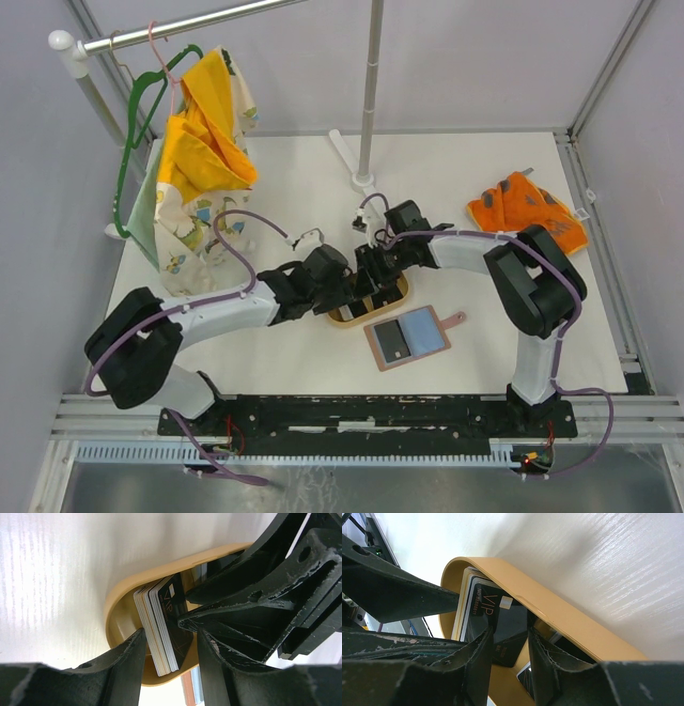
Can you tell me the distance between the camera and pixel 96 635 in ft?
0.546

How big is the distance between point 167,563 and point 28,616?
4.95 inches

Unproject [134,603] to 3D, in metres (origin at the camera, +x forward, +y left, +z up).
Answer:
(0.163, 0.037, 0.006)

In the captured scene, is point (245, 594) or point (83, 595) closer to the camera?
point (245, 594)

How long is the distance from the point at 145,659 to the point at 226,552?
124 mm

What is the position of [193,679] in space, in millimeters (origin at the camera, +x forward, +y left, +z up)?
(234, -27, -93)

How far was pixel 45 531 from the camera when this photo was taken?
0.127 metres

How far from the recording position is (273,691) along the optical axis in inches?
1.62

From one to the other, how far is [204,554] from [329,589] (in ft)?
0.340

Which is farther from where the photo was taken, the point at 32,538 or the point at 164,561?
the point at 164,561

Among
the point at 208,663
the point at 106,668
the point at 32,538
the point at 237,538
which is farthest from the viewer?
the point at 237,538

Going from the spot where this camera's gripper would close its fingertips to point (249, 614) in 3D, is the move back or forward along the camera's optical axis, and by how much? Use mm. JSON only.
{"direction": "back", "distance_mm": 26}

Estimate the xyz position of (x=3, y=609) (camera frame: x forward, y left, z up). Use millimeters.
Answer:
(130, 128, 0)

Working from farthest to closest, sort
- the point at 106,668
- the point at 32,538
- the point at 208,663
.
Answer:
the point at 32,538 > the point at 208,663 > the point at 106,668

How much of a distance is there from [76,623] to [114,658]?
94mm

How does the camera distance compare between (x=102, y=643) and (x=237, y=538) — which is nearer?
(x=102, y=643)

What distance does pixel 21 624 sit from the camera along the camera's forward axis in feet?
0.451

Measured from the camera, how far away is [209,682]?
95 mm

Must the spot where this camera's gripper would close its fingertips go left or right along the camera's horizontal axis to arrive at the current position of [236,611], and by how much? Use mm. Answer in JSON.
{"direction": "right", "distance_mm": 47}

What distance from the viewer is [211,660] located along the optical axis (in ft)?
0.295

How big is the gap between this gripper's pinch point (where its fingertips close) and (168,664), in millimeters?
32

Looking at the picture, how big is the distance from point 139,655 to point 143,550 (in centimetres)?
9.8

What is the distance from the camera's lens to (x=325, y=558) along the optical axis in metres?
0.070

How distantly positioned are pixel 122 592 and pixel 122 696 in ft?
0.236

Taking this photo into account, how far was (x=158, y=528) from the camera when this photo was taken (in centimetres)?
16.0

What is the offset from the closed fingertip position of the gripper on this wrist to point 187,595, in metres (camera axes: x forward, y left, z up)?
(0.031, -0.016, 0.034)

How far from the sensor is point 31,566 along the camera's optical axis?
0.424 ft
